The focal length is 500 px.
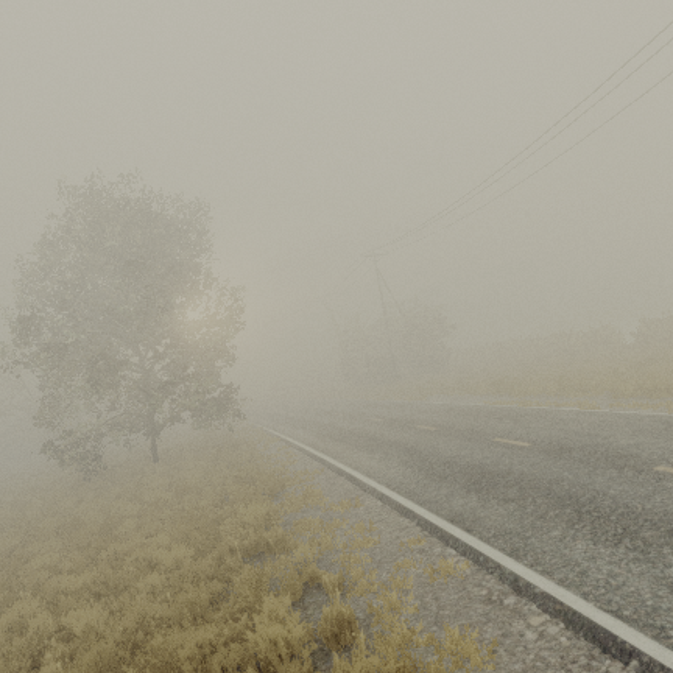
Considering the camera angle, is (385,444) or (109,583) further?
(385,444)

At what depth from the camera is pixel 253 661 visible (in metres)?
5.93

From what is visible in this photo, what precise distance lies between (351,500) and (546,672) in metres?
7.24

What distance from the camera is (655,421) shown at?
12305 mm

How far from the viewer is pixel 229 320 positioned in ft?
77.6

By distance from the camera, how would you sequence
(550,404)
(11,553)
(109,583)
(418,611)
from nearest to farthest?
(418,611), (109,583), (11,553), (550,404)

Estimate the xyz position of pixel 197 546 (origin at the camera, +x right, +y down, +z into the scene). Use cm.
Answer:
(-294, 432, 1053)

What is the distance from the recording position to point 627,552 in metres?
6.53

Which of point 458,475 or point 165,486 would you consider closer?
point 458,475

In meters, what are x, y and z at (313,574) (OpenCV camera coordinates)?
(-0.39, 3.71, 8.12)

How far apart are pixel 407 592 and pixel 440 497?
129 inches

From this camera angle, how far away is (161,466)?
22.5 metres

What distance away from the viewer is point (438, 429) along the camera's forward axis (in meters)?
17.0

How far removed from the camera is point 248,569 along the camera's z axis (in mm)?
7257

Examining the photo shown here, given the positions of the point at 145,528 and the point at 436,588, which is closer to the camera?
the point at 436,588

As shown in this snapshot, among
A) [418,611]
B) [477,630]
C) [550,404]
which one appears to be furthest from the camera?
[550,404]

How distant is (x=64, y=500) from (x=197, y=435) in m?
17.3

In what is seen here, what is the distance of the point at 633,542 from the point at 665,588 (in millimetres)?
1095

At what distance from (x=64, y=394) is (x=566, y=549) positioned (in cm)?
2487

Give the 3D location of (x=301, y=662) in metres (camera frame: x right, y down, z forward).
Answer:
(-0.42, 3.62, 5.83)

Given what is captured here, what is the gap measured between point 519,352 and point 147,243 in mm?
29786

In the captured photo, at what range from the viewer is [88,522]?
1466cm
